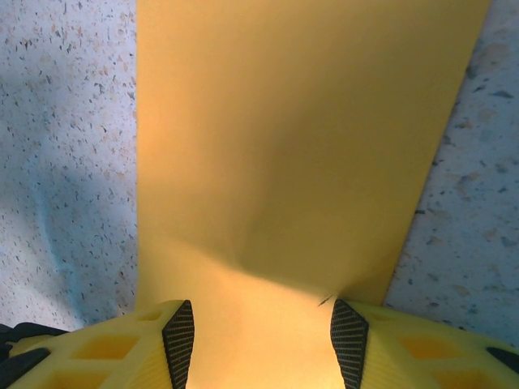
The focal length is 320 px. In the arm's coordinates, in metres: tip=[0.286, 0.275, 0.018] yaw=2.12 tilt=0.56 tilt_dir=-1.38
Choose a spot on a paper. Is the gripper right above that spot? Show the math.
Paper: pixel (300, 138)
Going straight down, the gripper lands at: (281, 297)
Gap right in the image ~ 0.007 m
Gap up in the image ~ 0.051 m
Image right, in the arm's axes = (cos(yaw), sin(yaw)) = (cos(2.12), sin(2.12)) = (-0.522, 0.853)
Image up, in the arm's axes = (-sin(yaw), cos(yaw)) = (-0.853, -0.522)
Move = gap right * image right + gap up * image up = 0.007 * (-0.522, 0.853) + 0.051 * (-0.853, -0.522) = (-0.047, -0.021) m
New position = tip + move = (0.286, 0.275) + (-0.047, -0.021) = (0.239, 0.254) m
Length of the move = sqrt((-0.047)**2 + (-0.021)**2) = 0.051 m
Lined up (within 0.02 m)? 0.051 >= 0.02, so no
